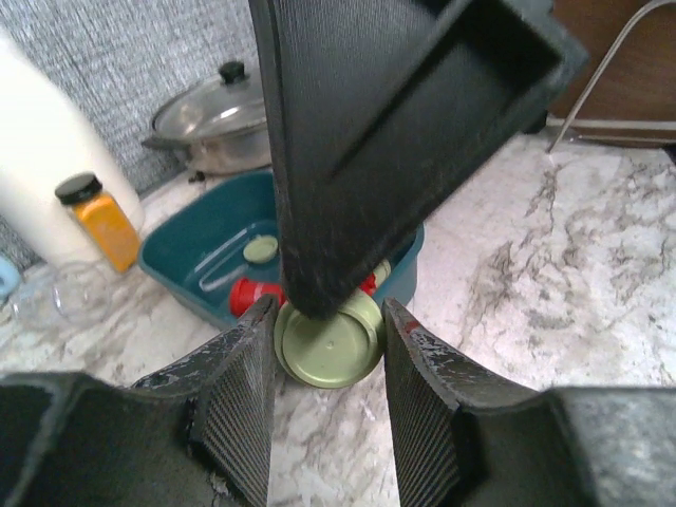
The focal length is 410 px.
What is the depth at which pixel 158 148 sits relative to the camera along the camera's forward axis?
1.719ft

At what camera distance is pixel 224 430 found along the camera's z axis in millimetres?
72

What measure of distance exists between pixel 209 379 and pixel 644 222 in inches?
16.26

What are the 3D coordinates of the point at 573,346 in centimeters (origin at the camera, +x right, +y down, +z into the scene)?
(16.4, 6.4, 28.7)

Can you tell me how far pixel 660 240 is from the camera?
0.342 m

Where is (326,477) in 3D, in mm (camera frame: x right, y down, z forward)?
(-7, 138, 255)

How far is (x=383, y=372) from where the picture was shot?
0.302 metres

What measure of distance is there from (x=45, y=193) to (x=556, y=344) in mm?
498

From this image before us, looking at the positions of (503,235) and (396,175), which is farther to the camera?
(503,235)

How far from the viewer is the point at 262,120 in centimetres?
50.5

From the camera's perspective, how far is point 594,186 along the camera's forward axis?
0.410 meters

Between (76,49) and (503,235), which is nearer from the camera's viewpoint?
(503,235)

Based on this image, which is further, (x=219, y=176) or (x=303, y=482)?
(x=219, y=176)

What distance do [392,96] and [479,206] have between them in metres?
0.362

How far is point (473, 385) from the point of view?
0.073 m

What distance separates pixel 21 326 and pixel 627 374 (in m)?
0.547

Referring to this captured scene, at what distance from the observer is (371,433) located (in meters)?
0.270

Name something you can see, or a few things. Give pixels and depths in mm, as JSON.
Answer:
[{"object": "yellow spice jar", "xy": [101, 220], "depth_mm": 427}, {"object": "teal storage basket", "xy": [190, 248], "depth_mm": 424}, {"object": "pale green coffee capsule", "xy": [330, 341], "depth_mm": 129}]
